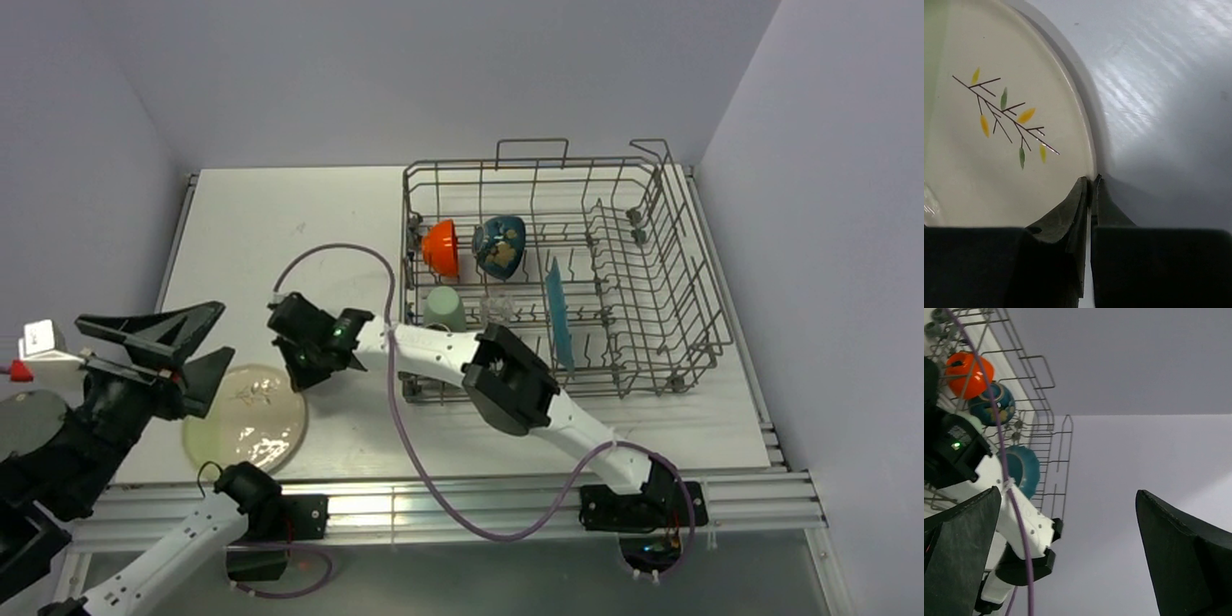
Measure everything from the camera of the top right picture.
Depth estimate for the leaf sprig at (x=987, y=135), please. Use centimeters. It's about 18.1 cm away.
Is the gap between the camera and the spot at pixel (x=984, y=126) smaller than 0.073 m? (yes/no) no
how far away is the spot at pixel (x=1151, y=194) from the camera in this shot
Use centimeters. Somewhere near 13.6 cm.
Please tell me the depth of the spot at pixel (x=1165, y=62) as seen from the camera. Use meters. 0.113 m, roughly.
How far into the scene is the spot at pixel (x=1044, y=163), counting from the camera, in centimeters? The depth is 16.2 cm.
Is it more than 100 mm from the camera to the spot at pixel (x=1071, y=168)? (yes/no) yes
